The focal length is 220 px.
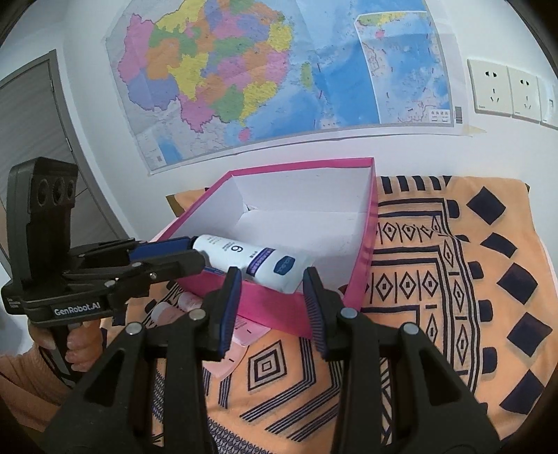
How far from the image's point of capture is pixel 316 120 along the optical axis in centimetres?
34.3

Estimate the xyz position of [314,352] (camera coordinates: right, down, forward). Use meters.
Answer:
(0.048, 0.147, 0.201)

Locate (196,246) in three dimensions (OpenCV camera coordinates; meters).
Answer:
(-0.062, 0.022, 0.172)

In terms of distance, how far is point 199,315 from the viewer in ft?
0.243

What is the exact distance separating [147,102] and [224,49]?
33.8cm

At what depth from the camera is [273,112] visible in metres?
0.370

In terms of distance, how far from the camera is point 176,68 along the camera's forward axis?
39.2cm

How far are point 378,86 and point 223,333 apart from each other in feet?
1.176

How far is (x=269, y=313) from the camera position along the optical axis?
20.9cm

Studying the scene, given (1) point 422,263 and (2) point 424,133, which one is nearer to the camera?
(1) point 422,263

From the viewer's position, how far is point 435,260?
0.229 meters

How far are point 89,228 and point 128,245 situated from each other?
1.353 m

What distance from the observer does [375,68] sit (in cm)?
23.8

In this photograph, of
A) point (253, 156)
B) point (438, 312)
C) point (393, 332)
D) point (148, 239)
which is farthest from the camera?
point (148, 239)

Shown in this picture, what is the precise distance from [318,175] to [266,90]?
186 mm

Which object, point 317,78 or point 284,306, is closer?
point 284,306

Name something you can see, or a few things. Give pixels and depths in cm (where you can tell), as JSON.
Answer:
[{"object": "white-lined box", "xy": [369, 223], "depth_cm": 20.5}, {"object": "orange patterned cloth", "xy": [453, 279]}, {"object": "pale pink tube", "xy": [167, 308], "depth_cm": 28.1}, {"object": "grey door", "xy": [31, 115]}]

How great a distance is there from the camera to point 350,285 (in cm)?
14.3
